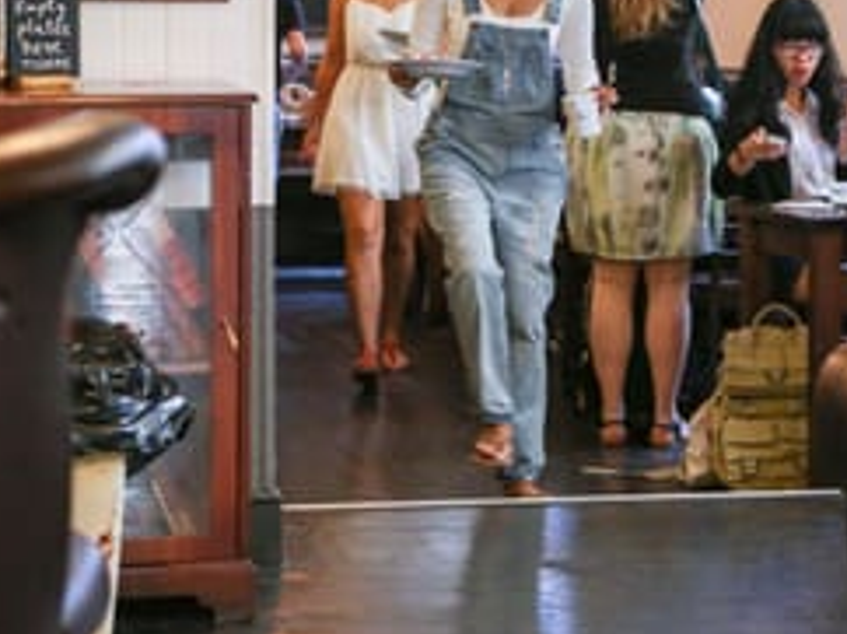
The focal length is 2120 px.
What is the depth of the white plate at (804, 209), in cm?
552.3
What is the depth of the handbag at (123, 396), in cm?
308.0
